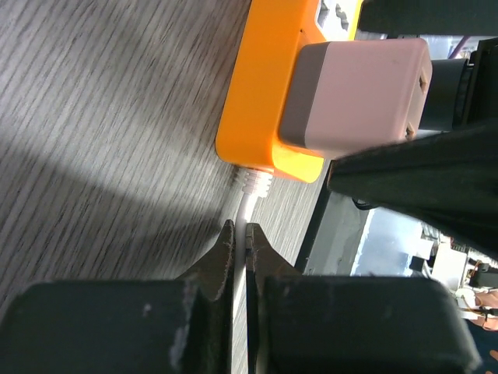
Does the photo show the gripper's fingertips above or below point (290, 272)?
Above.

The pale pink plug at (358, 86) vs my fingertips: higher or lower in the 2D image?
Higher.

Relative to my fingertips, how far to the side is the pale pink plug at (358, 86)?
Right by 4.0 cm.

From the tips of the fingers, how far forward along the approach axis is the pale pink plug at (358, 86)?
1.1 cm.

